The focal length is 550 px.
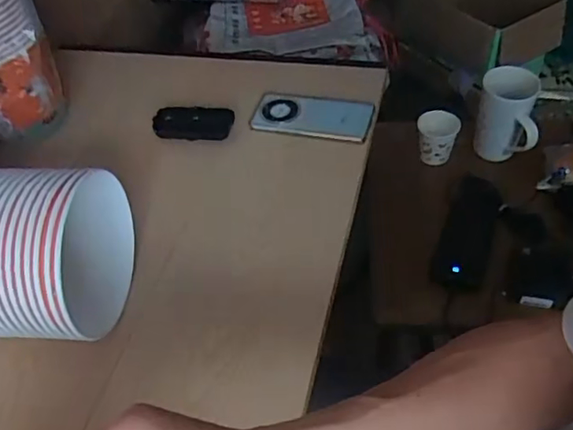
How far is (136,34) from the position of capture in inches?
48.45

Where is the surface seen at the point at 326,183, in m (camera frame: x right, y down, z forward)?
(0.050, -0.039, 0.694)

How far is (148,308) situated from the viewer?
0.555 meters

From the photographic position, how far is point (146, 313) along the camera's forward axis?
549 millimetres

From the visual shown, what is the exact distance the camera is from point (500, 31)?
149.6 centimetres

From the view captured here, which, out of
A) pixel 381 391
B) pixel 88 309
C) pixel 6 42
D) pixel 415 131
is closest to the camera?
pixel 381 391

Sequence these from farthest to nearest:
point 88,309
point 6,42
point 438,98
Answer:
1. point 438,98
2. point 6,42
3. point 88,309

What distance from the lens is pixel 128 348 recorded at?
52.0 cm

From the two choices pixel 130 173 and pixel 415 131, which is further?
pixel 415 131

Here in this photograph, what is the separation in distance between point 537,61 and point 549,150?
101.7 cm

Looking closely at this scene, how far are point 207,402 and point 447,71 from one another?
1446 millimetres

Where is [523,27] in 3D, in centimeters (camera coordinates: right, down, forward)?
(67.5, -53.4, 155.5)

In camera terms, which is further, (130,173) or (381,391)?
(130,173)

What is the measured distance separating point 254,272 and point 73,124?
39.5 centimetres

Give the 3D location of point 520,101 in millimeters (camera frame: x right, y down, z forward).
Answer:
(373, -180, 871)

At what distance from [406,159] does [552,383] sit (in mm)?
624

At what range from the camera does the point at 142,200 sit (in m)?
0.682

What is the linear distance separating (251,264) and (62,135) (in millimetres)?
371

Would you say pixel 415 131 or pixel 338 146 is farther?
pixel 415 131

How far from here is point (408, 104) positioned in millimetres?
1719

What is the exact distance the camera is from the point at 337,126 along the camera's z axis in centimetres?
74.8

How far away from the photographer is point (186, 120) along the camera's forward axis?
30.29 inches

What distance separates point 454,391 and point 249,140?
1.538ft
